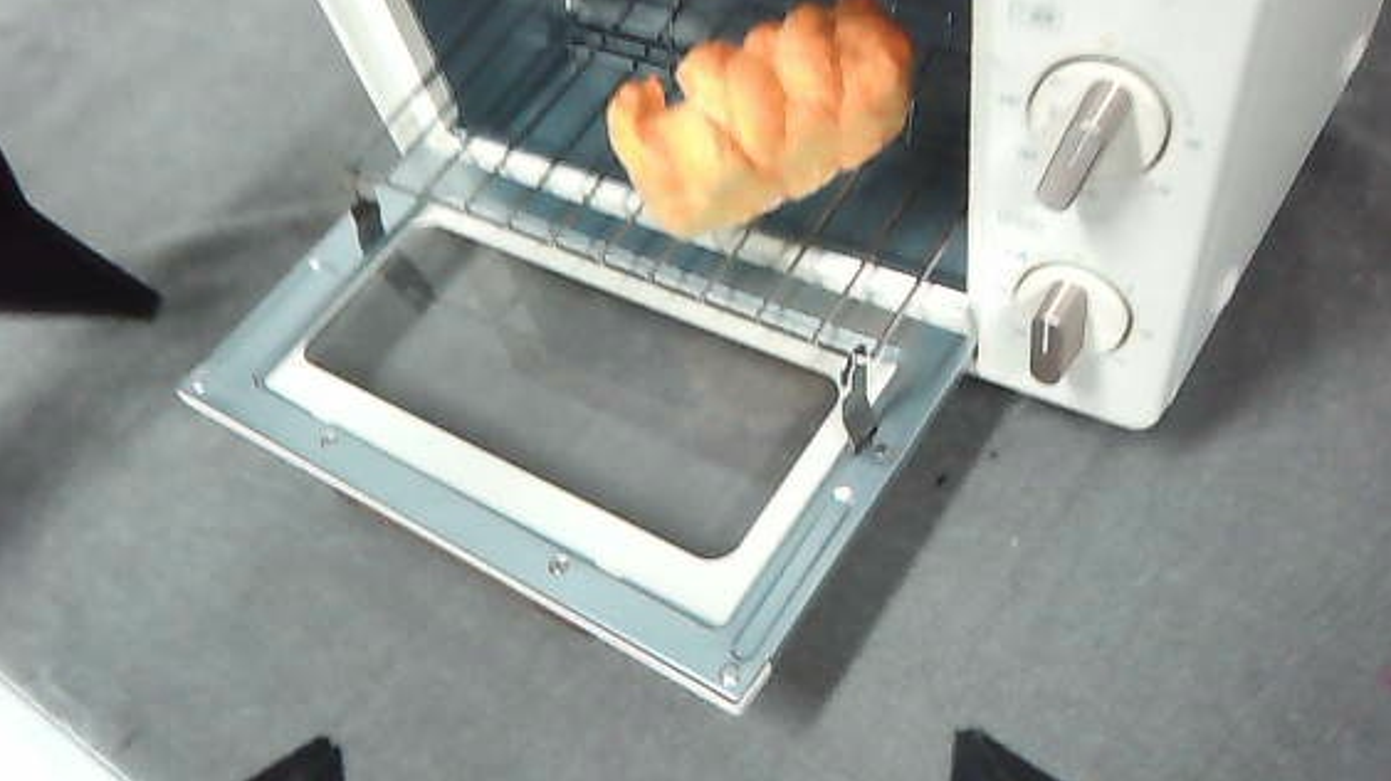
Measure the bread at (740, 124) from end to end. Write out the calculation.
True span: about 10.1 cm
Edges: (628, 172), (913, 52)
Span in the image = sqrt((913 - 628)^2 + (172 - 52)^2) = 309 px
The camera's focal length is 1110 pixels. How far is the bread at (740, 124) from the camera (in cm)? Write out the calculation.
Depth = focal length * true span / span in the image = 1110 * 10.1 / 309 = 36.3 cm
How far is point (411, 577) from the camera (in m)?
0.46
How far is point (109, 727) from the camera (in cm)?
44.9
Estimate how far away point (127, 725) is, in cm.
44.8
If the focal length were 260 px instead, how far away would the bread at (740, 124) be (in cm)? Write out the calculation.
Depth = focal length * true span / span in the image = 260 * 10.1 / 309 = 8.5 cm
